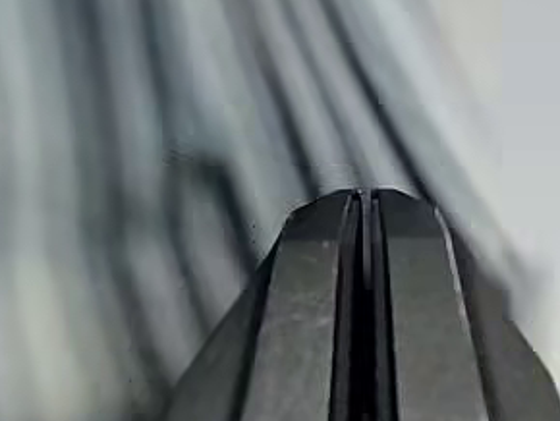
which farther pixel (x=454, y=298) vs pixel (x=362, y=14)	Pixel (x=362, y=14)
pixel (x=97, y=0) observed depth	106 mm
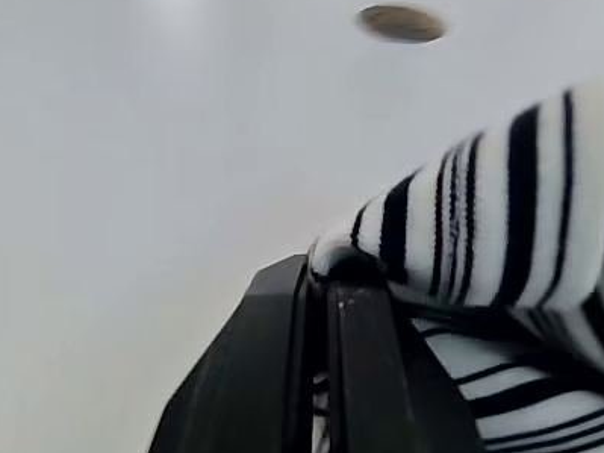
which farther pixel (x=507, y=174) vs pixel (x=412, y=9)	Pixel (x=412, y=9)
pixel (x=286, y=276) observed depth	75 mm
